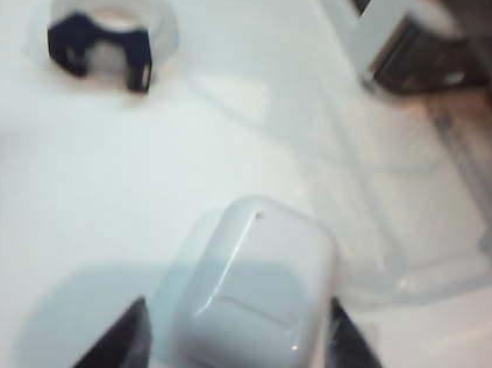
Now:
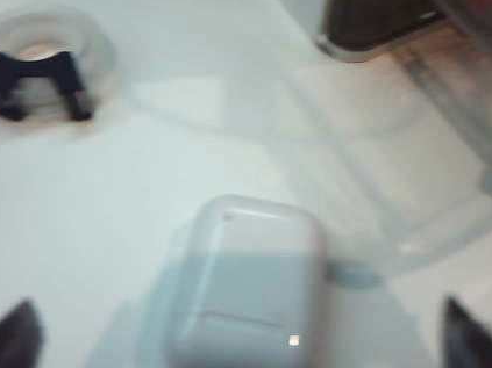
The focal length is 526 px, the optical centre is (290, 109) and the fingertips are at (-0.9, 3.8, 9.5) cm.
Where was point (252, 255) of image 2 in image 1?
[274, 256]
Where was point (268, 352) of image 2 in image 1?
[271, 346]
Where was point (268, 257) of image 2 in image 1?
[287, 260]
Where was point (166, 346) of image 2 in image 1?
[180, 319]
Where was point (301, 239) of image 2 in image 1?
[319, 252]
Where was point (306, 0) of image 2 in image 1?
[364, 40]
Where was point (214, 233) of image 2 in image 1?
[244, 228]
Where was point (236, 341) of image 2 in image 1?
[246, 330]
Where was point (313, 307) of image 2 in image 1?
[319, 316]
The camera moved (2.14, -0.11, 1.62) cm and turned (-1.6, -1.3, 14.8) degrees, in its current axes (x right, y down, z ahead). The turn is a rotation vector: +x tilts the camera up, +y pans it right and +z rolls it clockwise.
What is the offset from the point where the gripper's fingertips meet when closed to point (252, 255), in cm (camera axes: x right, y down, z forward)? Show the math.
In image 1: (274, 256)
Lens distortion: small
With the camera's turn undone = (274, 256) rotated by (1.6, 1.3, -14.8) degrees = (322, 238)
Disparity in x = 322 - 252 = 70 px
Pixels from centre = 322 - 290 = 32 px
Depth = (focal length * move right - pixels from centre * move ahead) / disparity = (526 * 2.14 - 32 * 1.62) / 70 = (1125.64 - 51.84) / 70 = 1073.8 / 70 = 15.3 cm
Right of the camera = (x - centre x) * depth / focal length = (252 - 290) * 15.3 / 526 = -1.1 cm
Down from the camera = (y - centre y) * depth / focal length = (255 - 109) * 15.3 / 526 = 4.2 cm
From the fingertips = (right, down, depth) - fingertips = (-1.1, 4.2, 15.3) - (-0.9, 3.8, 9.5) = (-0.2, 0.4, 5.8) cm
Between the fingers? no
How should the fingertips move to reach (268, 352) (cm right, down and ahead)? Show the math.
In image 1: (271, 346)
Lens distortion: small
With the camera's turn undone = (271, 346) rotated by (1.6, 1.3, -14.8) degrees = (342, 324)
Disparity in x = 342 - 268 = 74 px
Pixels from centre = 342 - 290 = 52 px
Depth = (focal length * move right - pixels from centre * move ahead) / disparity = (526 * 2.14 - 52 * 1.62) / 74 = (1125.64 - 84.24) / 74 = 1041.4 / 74 = 14.1 cm
Right of the camera = (x - centre x) * depth / focal length = (268 - 290) * 14.1 / 526 = -0.6 cm
Down from the camera = (y - centre y) * depth / focal length = (352 - 109) * 14.1 / 526 = 6.5 cm
From the fingertips = (right, down, depth) - fingertips = (-0.6, 6.5, 14.1) - (-0.9, 3.8, 9.5) = (0.3, 2.7, 4.6) cm
Between the fingers? no
